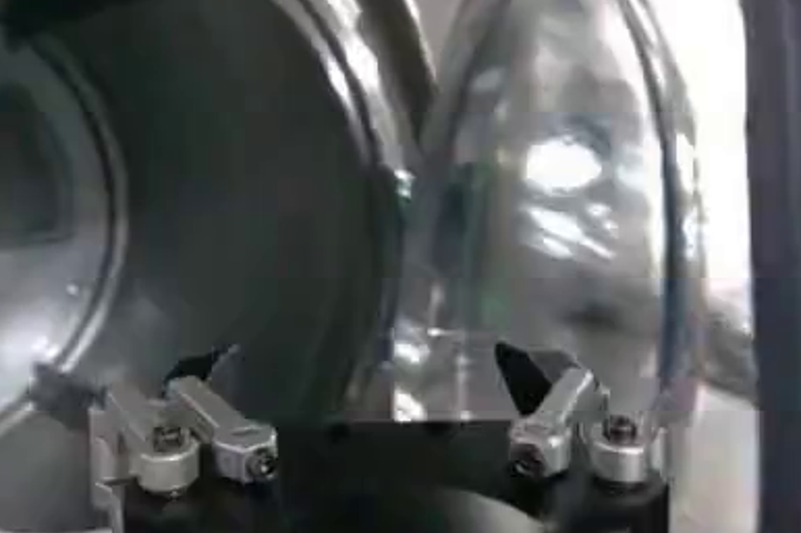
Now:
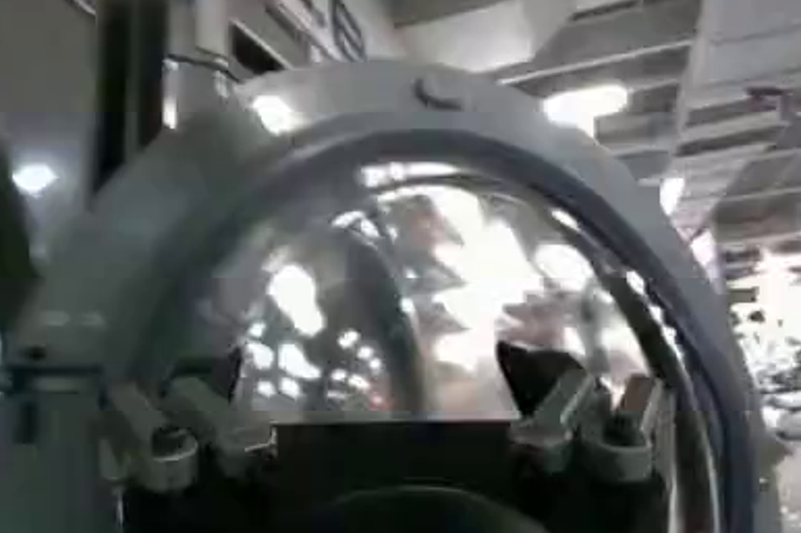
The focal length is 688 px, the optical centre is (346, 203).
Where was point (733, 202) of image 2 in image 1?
out of view
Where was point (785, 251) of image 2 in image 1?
out of view
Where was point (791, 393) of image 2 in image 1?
out of view
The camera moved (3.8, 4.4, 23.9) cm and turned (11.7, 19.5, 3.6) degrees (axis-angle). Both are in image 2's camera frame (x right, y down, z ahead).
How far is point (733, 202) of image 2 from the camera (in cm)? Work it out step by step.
In image 1: out of view, so can't triangulate
Depth ≈ 680.8 cm
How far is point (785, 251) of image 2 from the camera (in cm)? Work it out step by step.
In image 1: out of view, so can't triangulate
Depth ≈ 648.3 cm
